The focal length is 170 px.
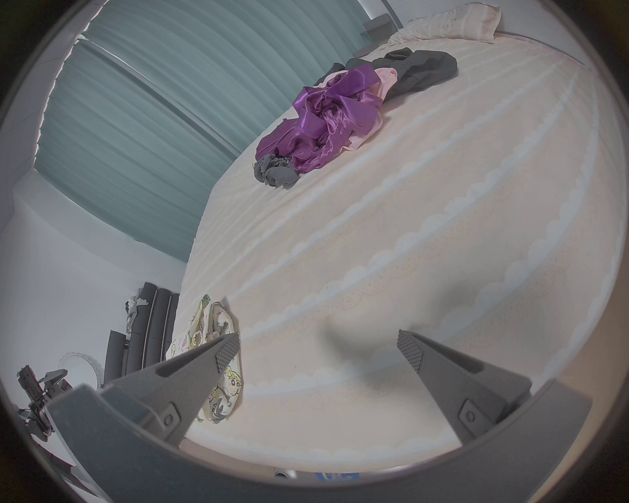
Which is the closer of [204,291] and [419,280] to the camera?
[419,280]

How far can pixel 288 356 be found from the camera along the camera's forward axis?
16.0 centimetres

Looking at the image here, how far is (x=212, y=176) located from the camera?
1397 mm

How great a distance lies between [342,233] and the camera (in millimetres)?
192

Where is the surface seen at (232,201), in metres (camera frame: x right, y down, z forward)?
(-0.293, -0.179, 0.554)

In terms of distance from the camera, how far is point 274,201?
13.05 inches

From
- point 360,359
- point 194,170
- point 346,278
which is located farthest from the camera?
point 194,170

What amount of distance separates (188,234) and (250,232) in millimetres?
1962

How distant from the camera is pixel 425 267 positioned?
12.2 centimetres

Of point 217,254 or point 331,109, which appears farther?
point 217,254

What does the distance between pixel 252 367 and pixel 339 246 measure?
0.185 meters

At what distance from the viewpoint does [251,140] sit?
4.150 feet

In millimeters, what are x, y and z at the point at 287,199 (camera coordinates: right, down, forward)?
(-50, -97, 301)

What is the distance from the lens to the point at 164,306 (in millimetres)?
1419

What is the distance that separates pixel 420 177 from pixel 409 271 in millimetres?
107

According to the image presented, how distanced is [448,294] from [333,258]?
0.379 feet

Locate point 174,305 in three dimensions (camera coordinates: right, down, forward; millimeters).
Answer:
(-1583, 599, 1535)

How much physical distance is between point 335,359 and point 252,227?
0.972 feet

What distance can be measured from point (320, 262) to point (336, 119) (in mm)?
234

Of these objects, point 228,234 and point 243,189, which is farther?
point 243,189

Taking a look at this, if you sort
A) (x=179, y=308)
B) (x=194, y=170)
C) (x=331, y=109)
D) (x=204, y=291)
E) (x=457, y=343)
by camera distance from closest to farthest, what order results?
(x=457, y=343), (x=331, y=109), (x=204, y=291), (x=179, y=308), (x=194, y=170)

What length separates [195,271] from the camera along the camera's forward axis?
1.652ft

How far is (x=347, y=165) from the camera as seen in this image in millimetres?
242
